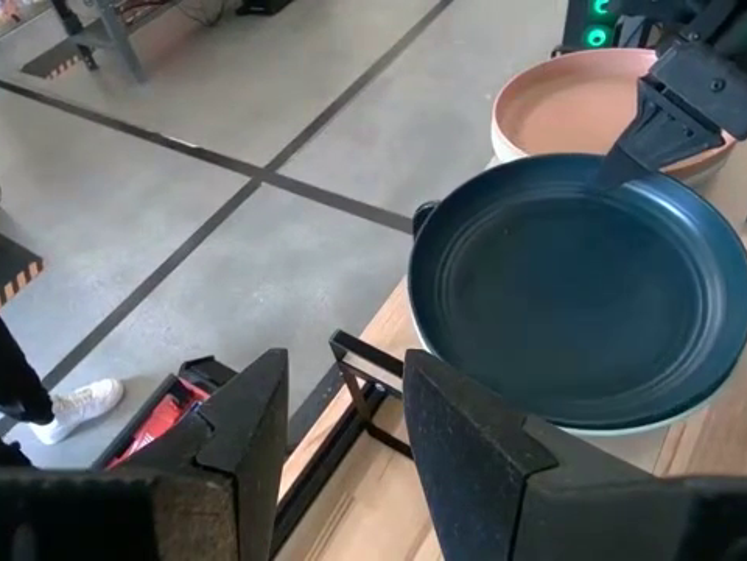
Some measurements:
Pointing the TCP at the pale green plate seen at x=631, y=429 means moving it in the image down.
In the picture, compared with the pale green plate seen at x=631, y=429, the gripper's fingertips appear higher.
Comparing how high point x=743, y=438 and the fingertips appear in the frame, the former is lower.
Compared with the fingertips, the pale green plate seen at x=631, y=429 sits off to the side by 16.2 cm right.
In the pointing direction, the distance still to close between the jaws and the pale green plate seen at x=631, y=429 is 12.8 cm.
